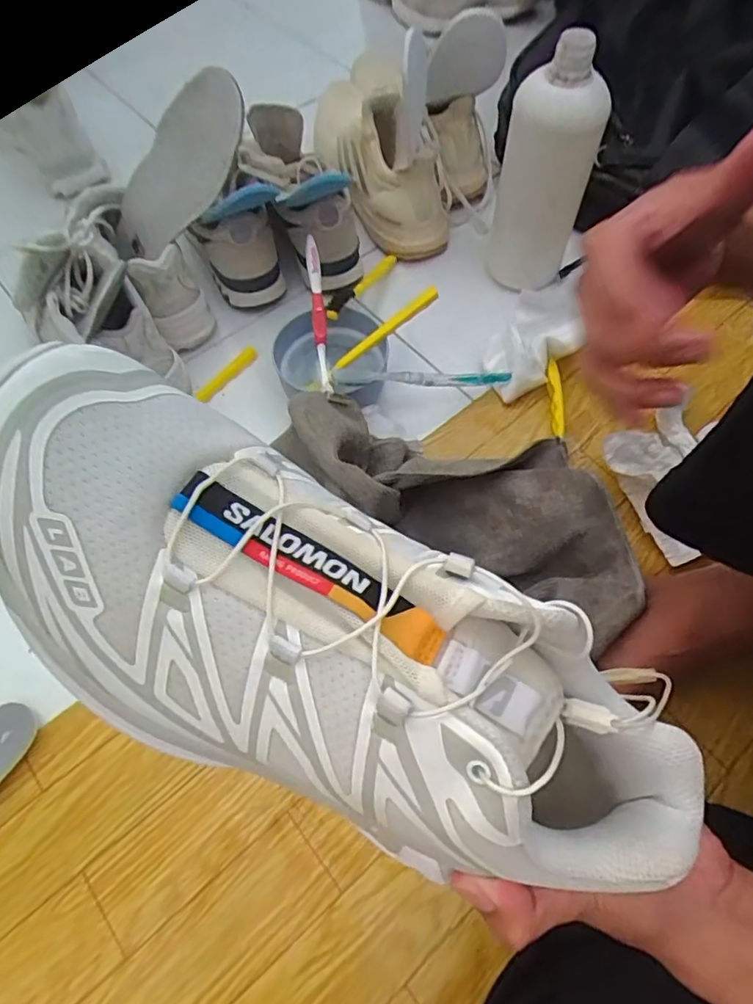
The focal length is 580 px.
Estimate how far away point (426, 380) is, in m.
0.55
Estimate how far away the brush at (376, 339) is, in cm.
55.4
